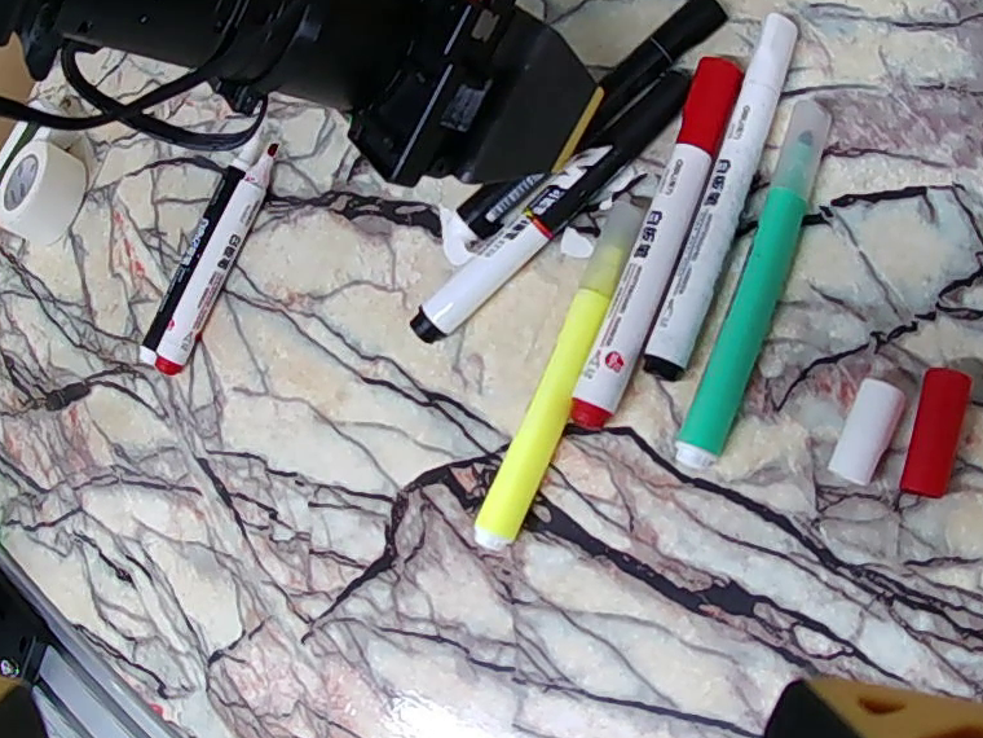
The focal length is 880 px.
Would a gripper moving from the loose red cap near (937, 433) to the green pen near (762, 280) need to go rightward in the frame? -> no
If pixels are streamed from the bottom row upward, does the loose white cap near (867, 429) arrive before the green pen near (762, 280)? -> yes
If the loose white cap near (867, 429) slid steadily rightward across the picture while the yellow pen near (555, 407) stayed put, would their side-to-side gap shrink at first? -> no
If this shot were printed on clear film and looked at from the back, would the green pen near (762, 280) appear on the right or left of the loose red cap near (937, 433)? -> right
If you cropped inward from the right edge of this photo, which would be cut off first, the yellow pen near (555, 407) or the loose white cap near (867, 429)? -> the loose white cap
